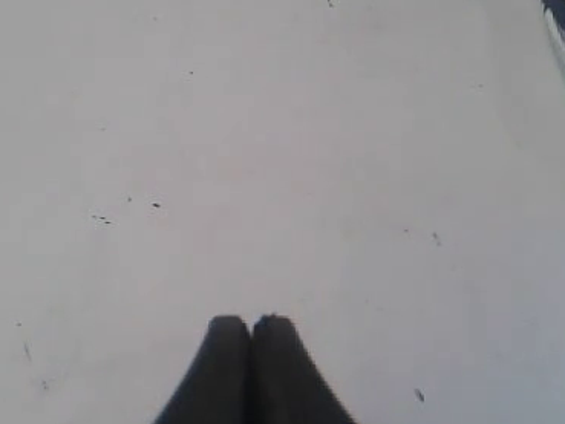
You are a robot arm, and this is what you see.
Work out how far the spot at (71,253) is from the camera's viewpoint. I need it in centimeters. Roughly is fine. 31 centimetres
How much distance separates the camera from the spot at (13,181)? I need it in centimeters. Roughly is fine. 34 centimetres
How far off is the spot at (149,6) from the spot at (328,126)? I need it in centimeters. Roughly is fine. 15 centimetres
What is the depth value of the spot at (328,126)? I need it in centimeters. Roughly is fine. 38 centimetres
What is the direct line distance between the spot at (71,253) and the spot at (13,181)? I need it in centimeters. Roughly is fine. 5 centimetres
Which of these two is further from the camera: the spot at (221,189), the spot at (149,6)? the spot at (149,6)
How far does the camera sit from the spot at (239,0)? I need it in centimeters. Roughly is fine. 46 centimetres
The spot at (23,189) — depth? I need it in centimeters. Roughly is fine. 34 centimetres
